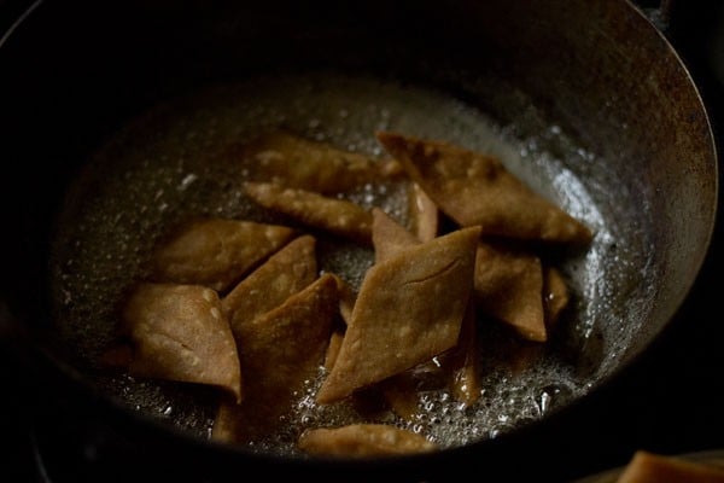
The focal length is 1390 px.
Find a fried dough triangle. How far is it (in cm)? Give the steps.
Position in the image: (480, 192)
Edge pixels: (377, 137), (589, 240)
Size in the image = √((589 − 377)² + (240 − 137)²) = 236 px
Real size ≈ 7.0 cm
Depth = focal length × real size / size in the image = 1390 × 7.0 / 236 = 41.2 cm
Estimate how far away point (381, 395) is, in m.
0.379
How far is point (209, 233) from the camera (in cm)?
40.8
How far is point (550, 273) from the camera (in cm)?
41.0
